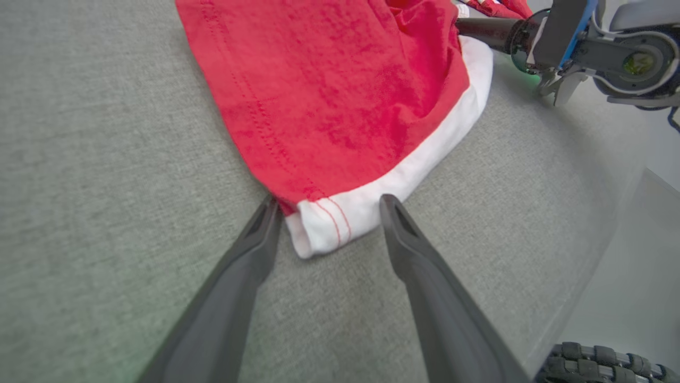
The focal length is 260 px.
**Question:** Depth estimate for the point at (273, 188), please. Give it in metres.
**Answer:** 0.103 m

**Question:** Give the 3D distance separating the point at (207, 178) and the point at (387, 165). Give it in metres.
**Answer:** 0.081 m

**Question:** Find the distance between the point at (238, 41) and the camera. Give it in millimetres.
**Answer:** 131 mm

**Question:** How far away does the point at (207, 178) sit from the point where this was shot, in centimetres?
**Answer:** 10.0 cm

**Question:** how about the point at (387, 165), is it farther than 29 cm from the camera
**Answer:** no

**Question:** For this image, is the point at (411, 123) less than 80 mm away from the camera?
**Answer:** no

